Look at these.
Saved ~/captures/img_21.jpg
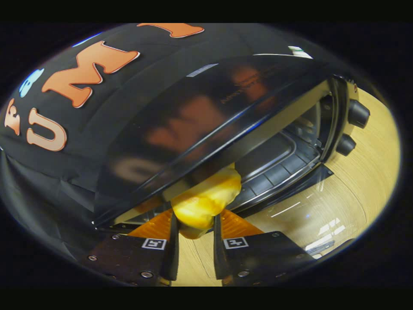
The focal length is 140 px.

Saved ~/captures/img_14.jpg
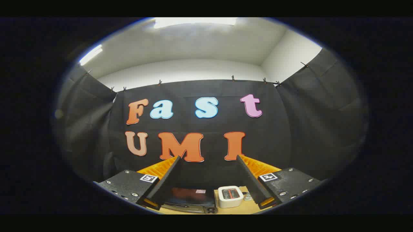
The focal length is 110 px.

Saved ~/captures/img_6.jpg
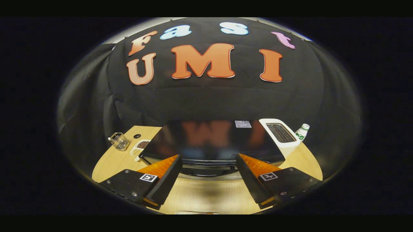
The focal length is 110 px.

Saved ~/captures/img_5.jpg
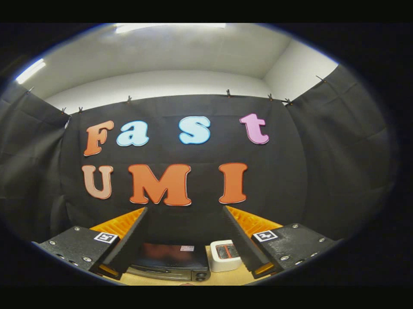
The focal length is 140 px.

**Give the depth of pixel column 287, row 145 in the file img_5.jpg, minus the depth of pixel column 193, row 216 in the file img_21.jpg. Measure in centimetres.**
87.0 cm

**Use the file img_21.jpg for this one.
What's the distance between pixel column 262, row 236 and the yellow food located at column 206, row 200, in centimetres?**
Around 5.5 cm

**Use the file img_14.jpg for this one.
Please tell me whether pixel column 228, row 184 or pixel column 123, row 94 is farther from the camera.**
Pixel column 123, row 94

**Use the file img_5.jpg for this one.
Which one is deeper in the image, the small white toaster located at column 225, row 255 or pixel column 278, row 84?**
Pixel column 278, row 84

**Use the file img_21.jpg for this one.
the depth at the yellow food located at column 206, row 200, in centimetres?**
Around 10.6 cm

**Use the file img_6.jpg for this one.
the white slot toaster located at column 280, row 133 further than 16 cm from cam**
Yes

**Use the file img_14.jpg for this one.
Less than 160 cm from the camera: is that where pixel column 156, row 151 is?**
Yes

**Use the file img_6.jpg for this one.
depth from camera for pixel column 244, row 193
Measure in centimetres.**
Around 25.9 cm

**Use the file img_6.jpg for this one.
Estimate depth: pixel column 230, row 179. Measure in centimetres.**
Around 31.3 cm

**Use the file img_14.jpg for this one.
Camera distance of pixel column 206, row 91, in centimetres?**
Around 100.8 cm

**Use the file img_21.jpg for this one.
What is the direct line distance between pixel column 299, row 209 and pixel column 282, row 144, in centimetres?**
Around 12.6 cm

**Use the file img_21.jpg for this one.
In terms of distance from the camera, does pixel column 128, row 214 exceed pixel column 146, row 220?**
No

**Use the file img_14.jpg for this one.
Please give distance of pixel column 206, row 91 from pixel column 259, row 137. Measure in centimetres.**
Around 70.8 cm

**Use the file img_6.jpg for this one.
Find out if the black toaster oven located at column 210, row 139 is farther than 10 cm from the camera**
Yes

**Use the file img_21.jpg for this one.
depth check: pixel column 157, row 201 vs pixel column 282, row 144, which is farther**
Pixel column 282, row 144

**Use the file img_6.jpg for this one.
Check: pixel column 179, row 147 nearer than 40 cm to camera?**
Yes

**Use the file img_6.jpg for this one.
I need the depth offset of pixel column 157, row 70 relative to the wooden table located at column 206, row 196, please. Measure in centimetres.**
Around 32.0 cm

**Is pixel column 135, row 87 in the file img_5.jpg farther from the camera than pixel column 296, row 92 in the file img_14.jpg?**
Yes

